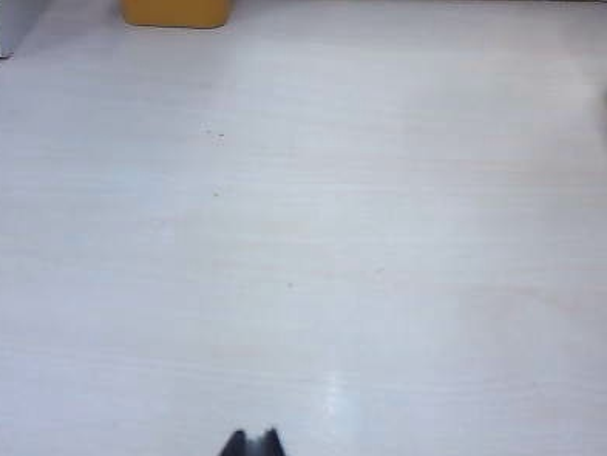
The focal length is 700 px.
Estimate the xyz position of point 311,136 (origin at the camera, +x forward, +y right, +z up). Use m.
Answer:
(0.327, 0.004, 0.043)

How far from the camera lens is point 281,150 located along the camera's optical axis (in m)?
0.319

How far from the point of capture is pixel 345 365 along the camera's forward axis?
0.787ft

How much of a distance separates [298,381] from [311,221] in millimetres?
74

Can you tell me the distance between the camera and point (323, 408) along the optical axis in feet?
0.750

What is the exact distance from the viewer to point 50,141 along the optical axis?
12.60 inches

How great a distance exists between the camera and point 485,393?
234 mm

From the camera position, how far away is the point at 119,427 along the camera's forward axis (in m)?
0.223

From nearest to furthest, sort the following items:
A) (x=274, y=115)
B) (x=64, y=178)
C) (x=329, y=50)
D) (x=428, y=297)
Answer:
(x=428, y=297)
(x=64, y=178)
(x=274, y=115)
(x=329, y=50)

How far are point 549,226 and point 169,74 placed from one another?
201mm

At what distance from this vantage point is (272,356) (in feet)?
0.794

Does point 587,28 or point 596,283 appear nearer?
point 596,283

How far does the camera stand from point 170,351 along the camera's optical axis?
243mm

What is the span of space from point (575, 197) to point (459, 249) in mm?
64

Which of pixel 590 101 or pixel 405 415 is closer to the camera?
pixel 405 415

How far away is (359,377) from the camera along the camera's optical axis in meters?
0.237

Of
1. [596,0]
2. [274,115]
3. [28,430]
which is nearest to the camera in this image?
[28,430]

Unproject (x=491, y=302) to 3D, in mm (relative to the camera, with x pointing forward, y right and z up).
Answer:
(259, 69, -27)

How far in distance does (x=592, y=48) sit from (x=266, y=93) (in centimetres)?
18.9

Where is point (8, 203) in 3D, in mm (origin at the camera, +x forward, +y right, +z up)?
(292, -121, 10)

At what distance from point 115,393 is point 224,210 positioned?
0.289ft

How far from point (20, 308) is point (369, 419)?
128mm

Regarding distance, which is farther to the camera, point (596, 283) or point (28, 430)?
point (596, 283)
